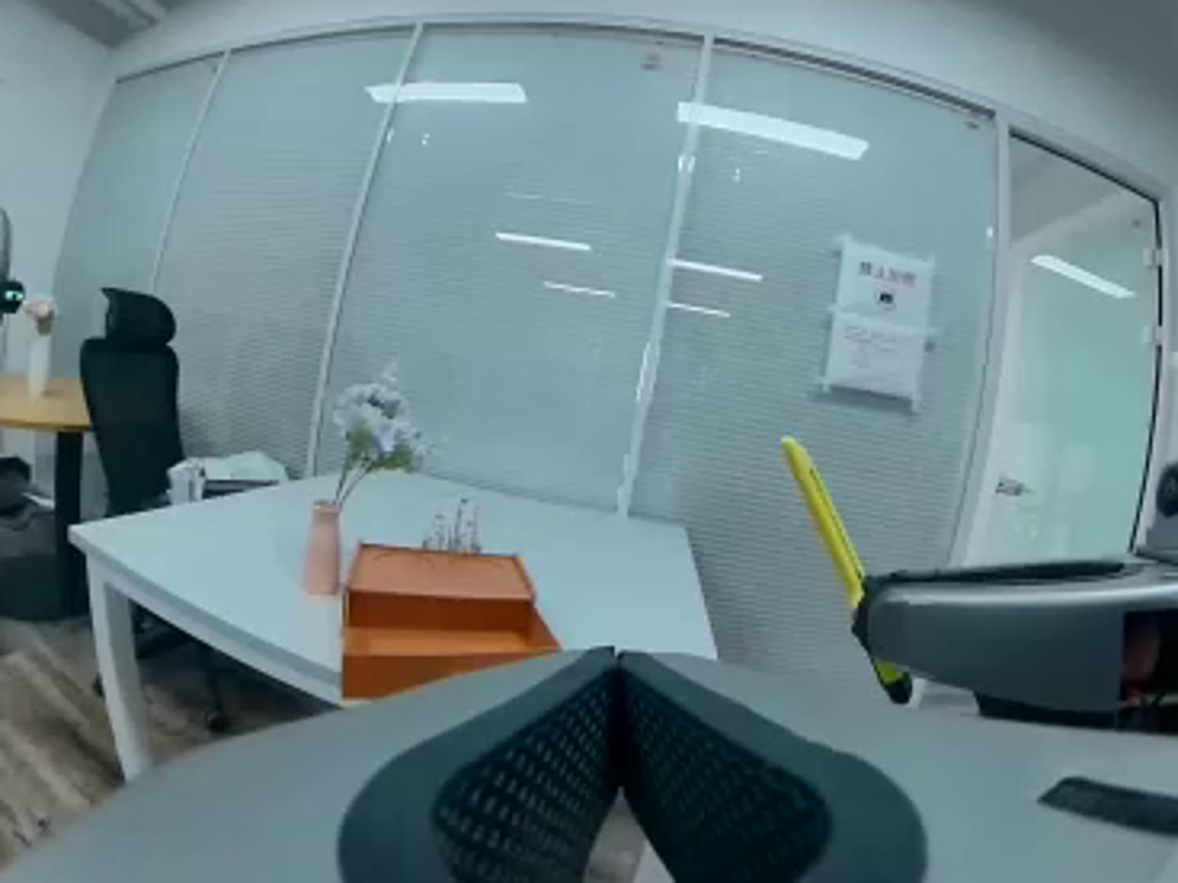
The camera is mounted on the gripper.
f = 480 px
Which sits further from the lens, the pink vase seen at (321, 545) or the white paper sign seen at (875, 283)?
Farther: the white paper sign
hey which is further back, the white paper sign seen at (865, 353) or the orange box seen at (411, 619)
The more distant is the white paper sign.
